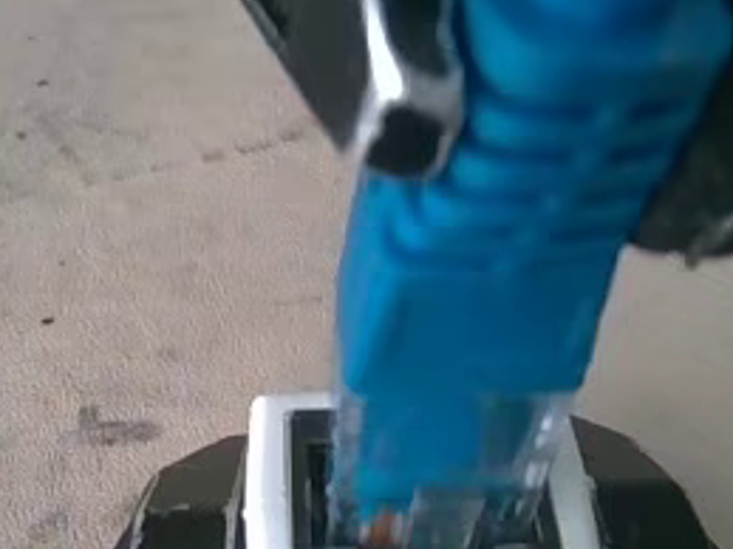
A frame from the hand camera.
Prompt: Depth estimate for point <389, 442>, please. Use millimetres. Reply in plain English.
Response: The distance from the camera to point <389, 442> is 63 millimetres.

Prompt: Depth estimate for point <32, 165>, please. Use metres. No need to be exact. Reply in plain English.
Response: From the viewpoint of this photo, point <32, 165> is 0.14 metres away.

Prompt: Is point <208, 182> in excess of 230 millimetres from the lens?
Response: no

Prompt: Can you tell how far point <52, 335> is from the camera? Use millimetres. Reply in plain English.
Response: Point <52, 335> lies at roughly 122 millimetres from the camera.

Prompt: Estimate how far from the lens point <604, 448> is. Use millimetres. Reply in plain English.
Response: Point <604, 448> is at a depth of 96 millimetres.

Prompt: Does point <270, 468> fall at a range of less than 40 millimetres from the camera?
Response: no

